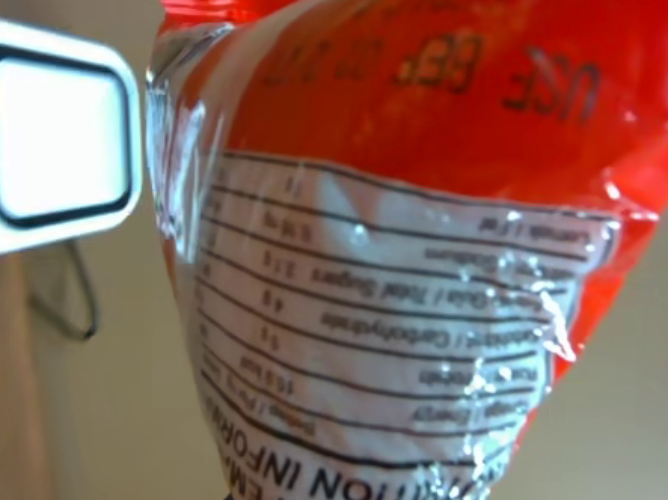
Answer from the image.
Prompt: Which object has the greater depth, pixel (x=11, y=225) or pixel (x=61, y=264)?
Response: pixel (x=61, y=264)

Prompt: In this picture, how far from the camera is pixel (x=144, y=253)? I need it in inches. No need to be exact.
Response: 13

Prompt: Give me the depth of pixel (x=130, y=97). I need it in inches. No need to be exact.
Response: 10

Prompt: between pixel (x=137, y=463) and pixel (x=83, y=166) which is further from camera
Response: pixel (x=137, y=463)

Prompt: What depth does the camera see pixel (x=73, y=91) at? I need it in inches. No need to be exact.
Response: 9

